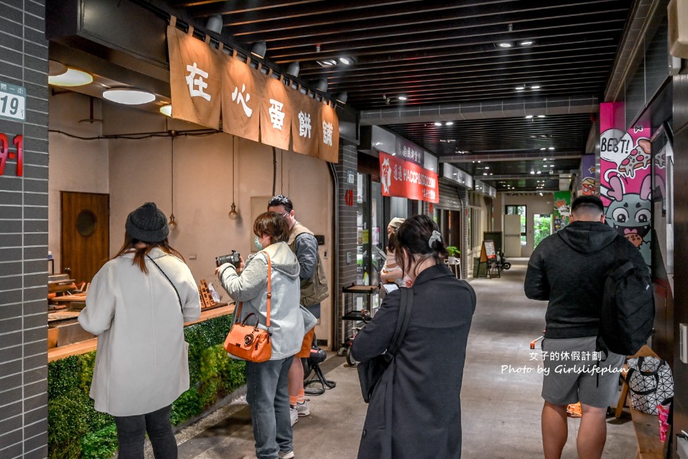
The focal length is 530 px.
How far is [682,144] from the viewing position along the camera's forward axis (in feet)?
6.64

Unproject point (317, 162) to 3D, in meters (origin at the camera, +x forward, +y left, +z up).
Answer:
(6.73, 0.34, 0.86)

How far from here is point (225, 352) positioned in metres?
4.48

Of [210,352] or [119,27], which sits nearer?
[119,27]

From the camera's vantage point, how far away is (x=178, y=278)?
2.77 m

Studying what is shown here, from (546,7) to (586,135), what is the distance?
20.0 ft

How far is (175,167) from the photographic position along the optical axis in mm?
6969

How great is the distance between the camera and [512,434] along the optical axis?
403cm

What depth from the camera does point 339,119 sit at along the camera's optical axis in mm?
6223

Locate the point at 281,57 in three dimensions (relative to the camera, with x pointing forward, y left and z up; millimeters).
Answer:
(4695, 554, 1536)

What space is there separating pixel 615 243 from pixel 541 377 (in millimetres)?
3078

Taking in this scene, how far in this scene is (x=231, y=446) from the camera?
148 inches

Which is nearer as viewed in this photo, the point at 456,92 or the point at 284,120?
the point at 284,120

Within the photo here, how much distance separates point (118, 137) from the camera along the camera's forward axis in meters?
7.09

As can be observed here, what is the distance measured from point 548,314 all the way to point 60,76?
13.5ft

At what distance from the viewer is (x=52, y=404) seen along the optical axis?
2916 millimetres

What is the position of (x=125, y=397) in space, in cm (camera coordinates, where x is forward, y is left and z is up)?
(251, 104, -80)

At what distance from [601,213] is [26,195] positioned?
306 cm

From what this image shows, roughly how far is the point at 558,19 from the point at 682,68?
214 centimetres

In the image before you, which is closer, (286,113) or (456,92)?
(286,113)

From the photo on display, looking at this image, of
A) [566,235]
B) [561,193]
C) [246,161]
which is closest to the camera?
[566,235]

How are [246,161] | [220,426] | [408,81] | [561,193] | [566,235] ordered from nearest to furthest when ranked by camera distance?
[566,235] < [220,426] < [408,81] < [246,161] < [561,193]

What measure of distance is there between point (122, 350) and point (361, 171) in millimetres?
5800
